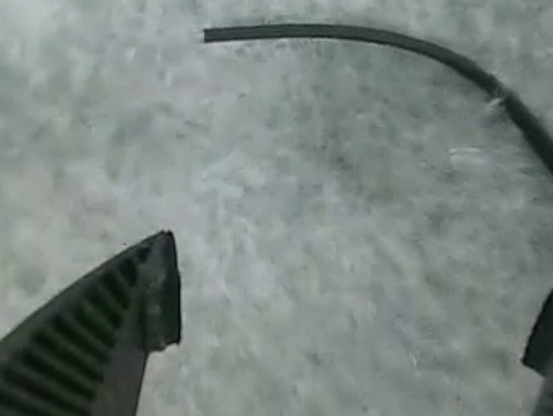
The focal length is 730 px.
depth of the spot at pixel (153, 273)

11.8 centimetres

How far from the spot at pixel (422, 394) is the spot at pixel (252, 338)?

4.7 centimetres

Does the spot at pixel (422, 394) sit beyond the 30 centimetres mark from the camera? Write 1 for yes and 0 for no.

0

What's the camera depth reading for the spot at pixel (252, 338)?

19.0 centimetres

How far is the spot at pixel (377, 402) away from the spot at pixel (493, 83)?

8.7 centimetres

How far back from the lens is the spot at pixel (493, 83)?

18.6 centimetres

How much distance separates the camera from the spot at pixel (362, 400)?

19.5 centimetres

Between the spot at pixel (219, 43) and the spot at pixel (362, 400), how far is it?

9.9 centimetres

